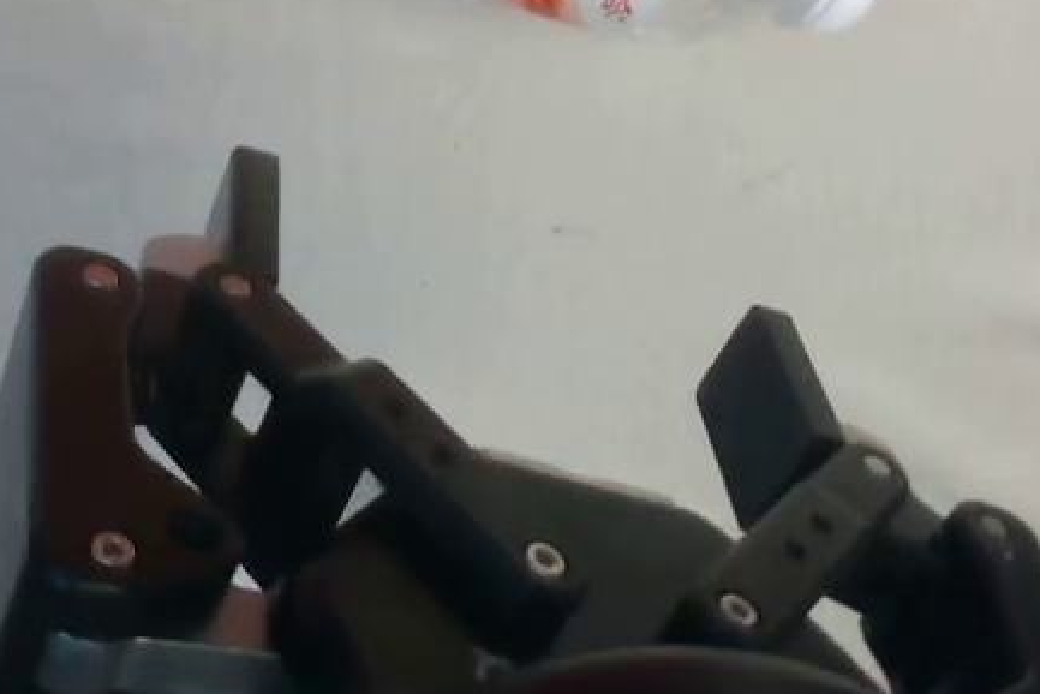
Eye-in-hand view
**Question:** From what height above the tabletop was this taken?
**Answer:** The lens's height over the tabletop is 40.5 cm.

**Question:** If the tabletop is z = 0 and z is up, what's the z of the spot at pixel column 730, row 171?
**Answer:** Measured up from the tabletop, the spot at pixel column 730, row 171 is at 0.0 cm.

